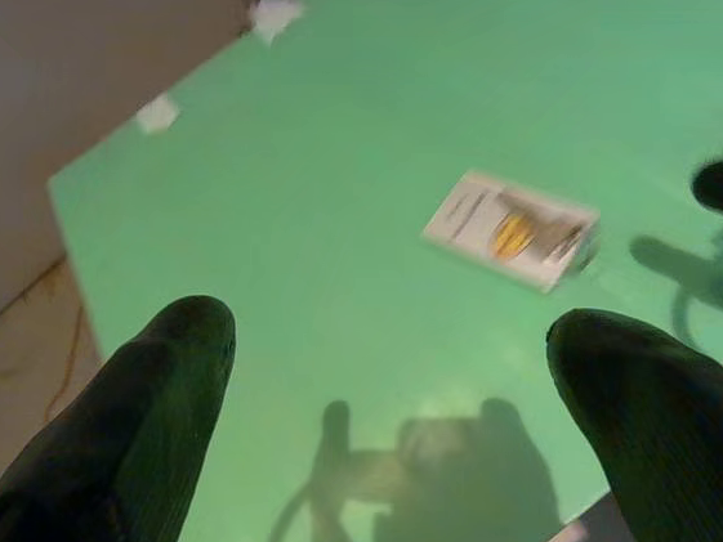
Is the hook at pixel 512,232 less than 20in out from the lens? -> Yes.
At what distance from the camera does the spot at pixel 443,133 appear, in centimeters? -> 34.2cm.
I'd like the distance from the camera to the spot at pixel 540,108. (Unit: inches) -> 12.8in.
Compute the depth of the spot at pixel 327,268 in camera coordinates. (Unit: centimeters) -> 31.6cm.
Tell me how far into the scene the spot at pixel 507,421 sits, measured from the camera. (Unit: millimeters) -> 238mm.
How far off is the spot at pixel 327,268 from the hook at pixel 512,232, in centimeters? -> 10.9cm.
